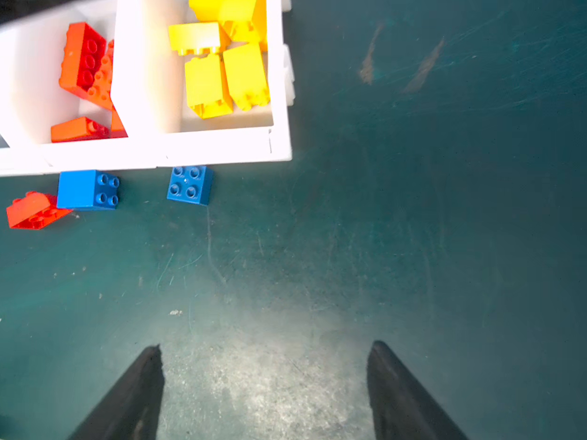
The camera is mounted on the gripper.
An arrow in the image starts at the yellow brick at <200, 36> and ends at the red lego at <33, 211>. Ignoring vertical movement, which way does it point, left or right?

left

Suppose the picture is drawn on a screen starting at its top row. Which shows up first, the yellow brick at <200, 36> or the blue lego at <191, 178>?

the yellow brick

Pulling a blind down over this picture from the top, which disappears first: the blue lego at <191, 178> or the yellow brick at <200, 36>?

the yellow brick

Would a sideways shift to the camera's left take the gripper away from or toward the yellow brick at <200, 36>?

toward

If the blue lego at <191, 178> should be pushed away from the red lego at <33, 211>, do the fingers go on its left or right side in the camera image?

left

